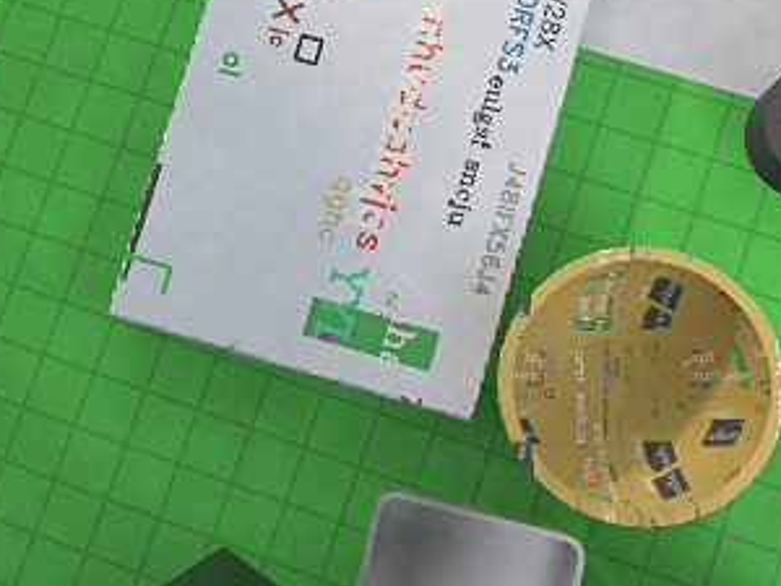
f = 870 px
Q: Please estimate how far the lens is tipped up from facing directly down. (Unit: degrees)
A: 9
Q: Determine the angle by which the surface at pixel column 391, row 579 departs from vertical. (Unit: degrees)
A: 90
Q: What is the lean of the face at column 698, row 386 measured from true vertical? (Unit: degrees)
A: 42
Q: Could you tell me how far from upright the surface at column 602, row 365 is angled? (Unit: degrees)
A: 90
